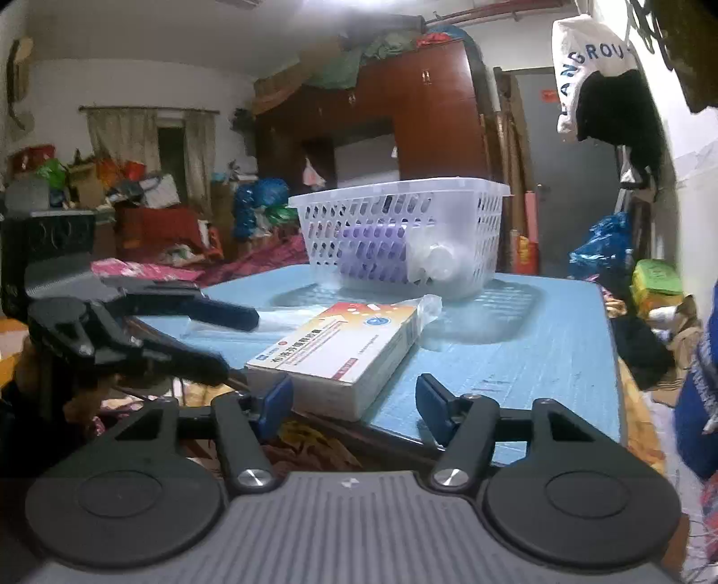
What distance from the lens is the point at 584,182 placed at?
2.067 m

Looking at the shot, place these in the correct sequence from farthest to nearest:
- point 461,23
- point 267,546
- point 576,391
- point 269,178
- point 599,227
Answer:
point 269,178
point 461,23
point 599,227
point 576,391
point 267,546

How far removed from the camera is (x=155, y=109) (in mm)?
2990

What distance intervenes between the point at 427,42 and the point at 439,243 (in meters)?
2.896

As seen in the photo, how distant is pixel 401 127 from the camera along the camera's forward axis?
8.550 ft

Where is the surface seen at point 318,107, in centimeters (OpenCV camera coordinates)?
(-36.9, -199.2, 304.1)

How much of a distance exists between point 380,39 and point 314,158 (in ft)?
4.974

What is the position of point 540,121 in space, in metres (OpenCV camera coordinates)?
(1.509, -1.452, 2.133)

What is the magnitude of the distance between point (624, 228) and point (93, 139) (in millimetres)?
4602

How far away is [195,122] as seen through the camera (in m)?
3.428

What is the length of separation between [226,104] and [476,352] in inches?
185.57

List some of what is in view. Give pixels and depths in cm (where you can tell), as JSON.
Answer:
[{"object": "clear perforated basket", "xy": [404, 234]}, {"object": "clear plastic bag", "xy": [287, 319]}, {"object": "dark wardrobe", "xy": [404, 121], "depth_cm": 257.6}]

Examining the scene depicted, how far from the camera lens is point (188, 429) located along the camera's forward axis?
3.19 inches

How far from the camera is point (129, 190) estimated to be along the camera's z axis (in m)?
2.587

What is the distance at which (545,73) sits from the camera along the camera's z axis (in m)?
1.989

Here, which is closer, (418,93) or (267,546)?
(267,546)

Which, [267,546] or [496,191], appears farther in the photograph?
[496,191]

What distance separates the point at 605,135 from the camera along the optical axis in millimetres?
912
